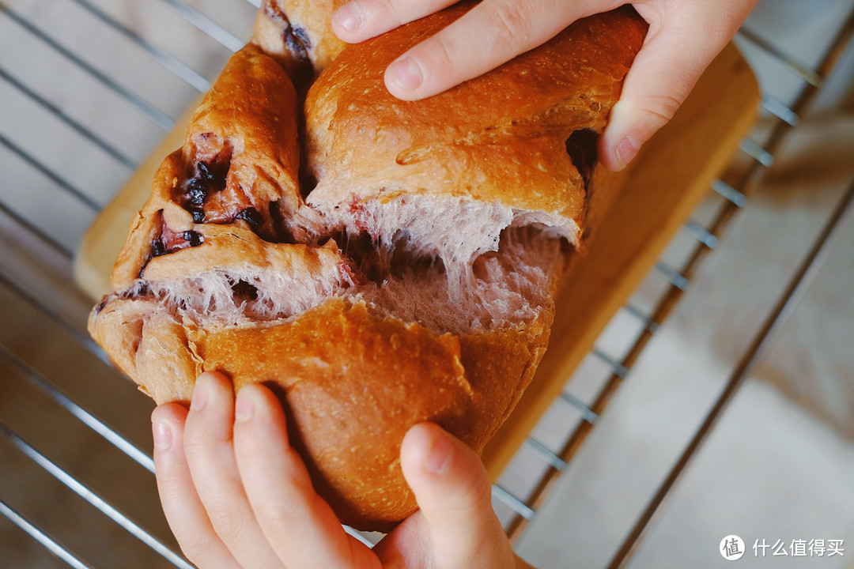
Please tell me the depth of the wooden cutting board at (x=602, y=255) as seen from the camera. In mm, please. Tell me briefly.
The wooden cutting board at (x=602, y=255) appears at a camera distance of 273 mm.
